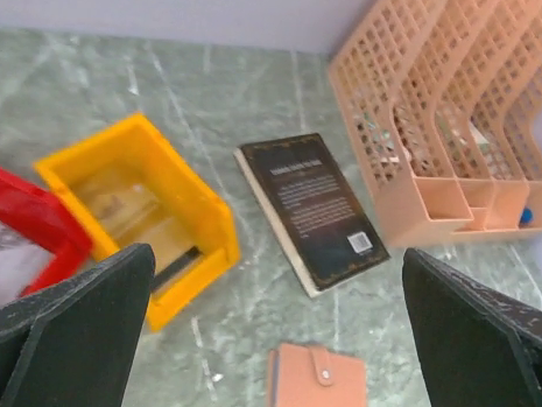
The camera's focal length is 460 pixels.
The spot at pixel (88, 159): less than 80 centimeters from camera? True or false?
True
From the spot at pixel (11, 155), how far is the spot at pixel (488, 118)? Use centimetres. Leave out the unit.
70.3
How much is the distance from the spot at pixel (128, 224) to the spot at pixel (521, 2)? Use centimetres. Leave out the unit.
59.6
